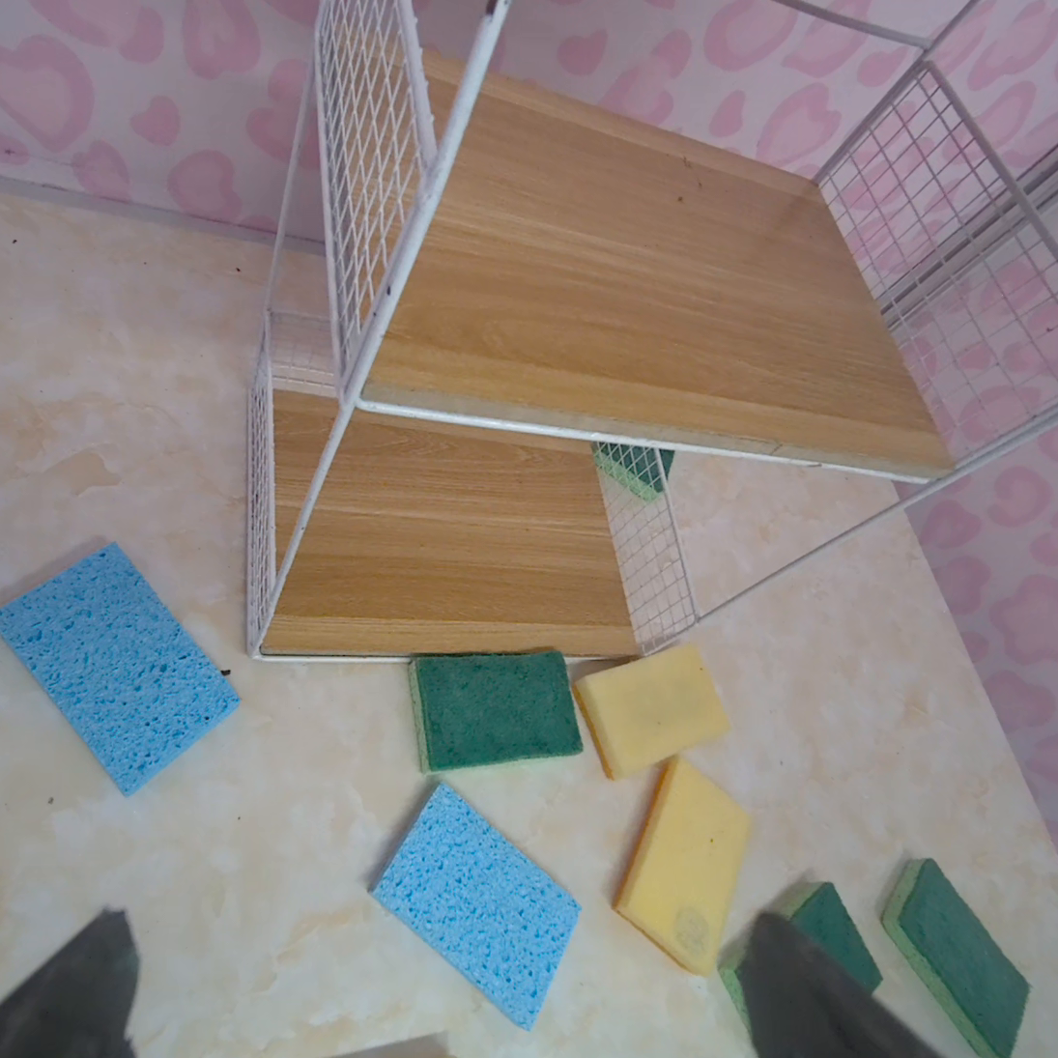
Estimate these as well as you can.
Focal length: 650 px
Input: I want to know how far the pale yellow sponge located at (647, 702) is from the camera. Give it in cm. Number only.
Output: 48.6
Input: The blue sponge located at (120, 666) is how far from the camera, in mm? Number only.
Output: 367
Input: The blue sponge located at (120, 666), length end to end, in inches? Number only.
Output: 4.7
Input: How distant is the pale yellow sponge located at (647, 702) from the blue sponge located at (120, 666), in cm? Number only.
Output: 35.9
